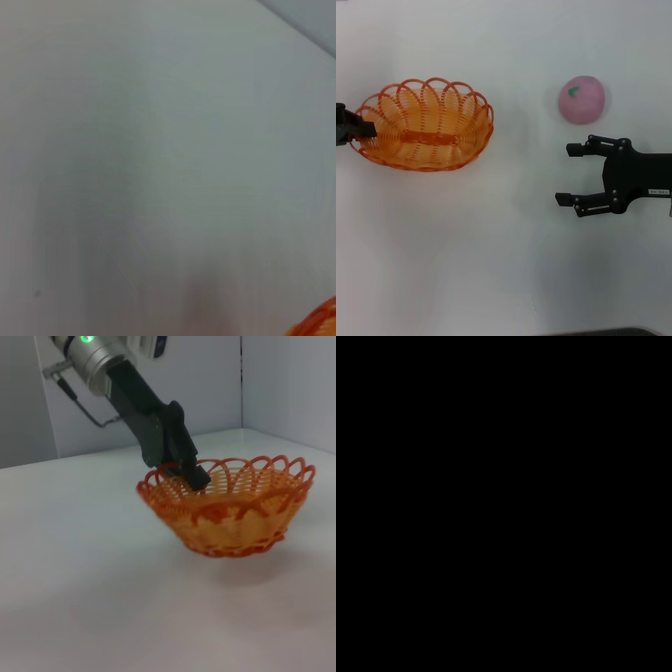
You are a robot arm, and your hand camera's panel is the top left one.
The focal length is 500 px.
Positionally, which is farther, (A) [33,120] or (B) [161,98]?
(B) [161,98]

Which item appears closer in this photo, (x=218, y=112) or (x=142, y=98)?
(x=142, y=98)

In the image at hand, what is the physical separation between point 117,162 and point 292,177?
0.565 ft

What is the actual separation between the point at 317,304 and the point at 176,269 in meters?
0.14

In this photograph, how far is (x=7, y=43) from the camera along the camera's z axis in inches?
8.85

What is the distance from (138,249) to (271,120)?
18.3 cm

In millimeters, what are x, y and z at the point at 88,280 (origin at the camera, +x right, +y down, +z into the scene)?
(-35, 49, 216)

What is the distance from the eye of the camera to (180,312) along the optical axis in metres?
0.25

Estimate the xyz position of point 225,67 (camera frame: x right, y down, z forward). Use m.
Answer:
(0.040, -0.071, 0.355)

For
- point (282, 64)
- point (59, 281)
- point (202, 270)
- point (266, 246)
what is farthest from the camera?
point (282, 64)

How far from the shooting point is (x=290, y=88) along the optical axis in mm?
421

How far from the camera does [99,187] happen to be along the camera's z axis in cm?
23.7

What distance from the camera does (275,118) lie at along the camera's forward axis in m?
0.39

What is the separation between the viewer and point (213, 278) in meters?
0.28

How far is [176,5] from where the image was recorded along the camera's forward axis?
33.4 cm

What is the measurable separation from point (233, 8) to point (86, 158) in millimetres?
215

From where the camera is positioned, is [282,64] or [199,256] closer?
[199,256]

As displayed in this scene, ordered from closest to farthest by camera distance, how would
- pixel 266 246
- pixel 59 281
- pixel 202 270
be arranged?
pixel 59 281 → pixel 202 270 → pixel 266 246

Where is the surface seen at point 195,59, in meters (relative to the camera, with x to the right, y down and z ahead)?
(0.018, -0.071, 0.330)

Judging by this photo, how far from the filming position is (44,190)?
214mm

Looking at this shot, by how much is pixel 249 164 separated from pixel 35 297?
18.7cm

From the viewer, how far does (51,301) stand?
0.20 m

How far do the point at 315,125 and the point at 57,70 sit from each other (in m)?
0.27
